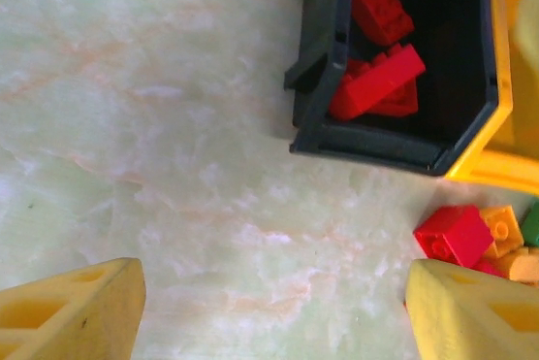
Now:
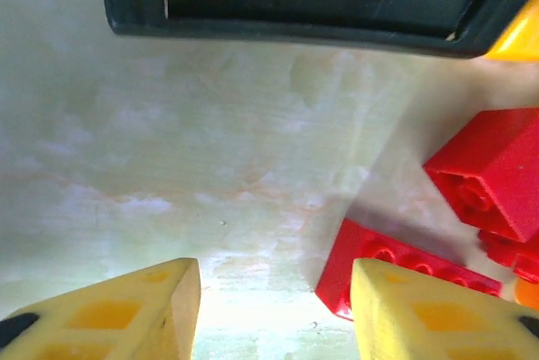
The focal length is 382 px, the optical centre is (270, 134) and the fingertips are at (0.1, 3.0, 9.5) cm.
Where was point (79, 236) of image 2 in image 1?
[247, 251]
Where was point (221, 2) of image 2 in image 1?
[337, 145]
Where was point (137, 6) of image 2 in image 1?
[308, 144]
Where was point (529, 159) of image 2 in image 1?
[467, 230]
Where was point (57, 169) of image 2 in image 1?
[240, 214]
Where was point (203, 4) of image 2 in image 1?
[330, 145]
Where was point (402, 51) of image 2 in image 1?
[403, 171]
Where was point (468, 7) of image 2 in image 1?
[436, 155]
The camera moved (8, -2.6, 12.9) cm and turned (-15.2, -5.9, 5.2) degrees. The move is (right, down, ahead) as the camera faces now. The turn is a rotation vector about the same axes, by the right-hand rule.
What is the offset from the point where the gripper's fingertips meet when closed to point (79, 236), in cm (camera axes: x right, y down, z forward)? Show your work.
Same point in image 1: (247, 251)
Lens distortion: small
With the camera's turn undone = (247, 251) rotated by (15.2, 5.9, -5.2) degrees = (292, 146)
Disparity in x = 292 - 79 = 213 px
Pixels from centre = 292 - 270 = 22 px
Depth = (focal length * move right - pixels from centre * move ahead) / disparity = (382 * 8 - 22 * 12.9) / 213 = (3056 - 283.8) / 213 = 2772.2 / 213 = 13.0 cm
Right of the camera = (x - centre x) * depth / focal length = (79 - 270) * 13.0 / 382 = -6.5 cm
Down from the camera = (y - centre y) * depth / focal length = (236 - 134) * 13.0 / 382 = 3.5 cm
Offset = (right, down, depth) - fingertips = (-6.5, 3.5, 13.0) - (0.1, 3.0, 9.5) = (-6.6, 0.5, 3.5) cm
Between the fingers? no
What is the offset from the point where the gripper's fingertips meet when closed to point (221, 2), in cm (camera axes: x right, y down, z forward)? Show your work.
Same point in image 1: (337, 145)
Lens distortion: small
With the camera's turn undone = (337, 145) rotated by (15.2, 5.9, -5.2) degrees = (377, 33)
Disparity in x = 377 - 221 = 156 px
Pixels from centre = 377 - 270 = 107 px
Depth = (focal length * move right - pixels from centre * move ahead) / disparity = (382 * 8 - 107 * 12.9) / 156 = (3056 - 1380.3) / 156 = 1675.7 / 156 = 10.7 cm
Right of the camera = (x - centre x) * depth / focal length = (221 - 270) * 10.7 / 382 = -1.4 cm
Down from the camera = (y - centre y) * depth / focal length = (2 - 134) * 10.7 / 382 = -3.7 cm
Offset = (right, down, depth) - fingertips = (-1.4, -3.7, 10.7) - (0.1, 3.0, 9.5) = (-1.5, -6.7, 1.2) cm
Between the fingers? no
